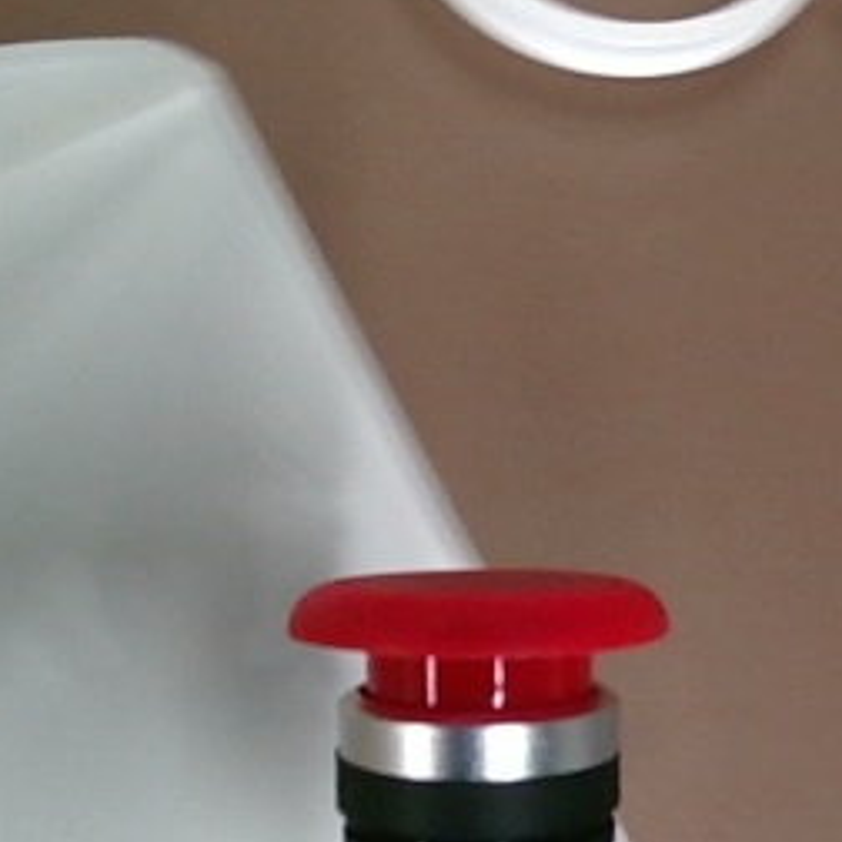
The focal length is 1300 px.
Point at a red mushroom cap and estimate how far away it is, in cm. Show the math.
Location: (479, 619)
Opposite edges: (309, 644), (646, 644)
Apparent size = 646 − 309 = 337 px
Actual size ≈ 3.5 cm
Distance from the camera = focal length × actual size / apparent size = 1300 × 3.5 / 337 = 13.5 cm
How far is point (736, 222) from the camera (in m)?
0.430
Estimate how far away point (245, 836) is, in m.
0.264
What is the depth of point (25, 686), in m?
0.256
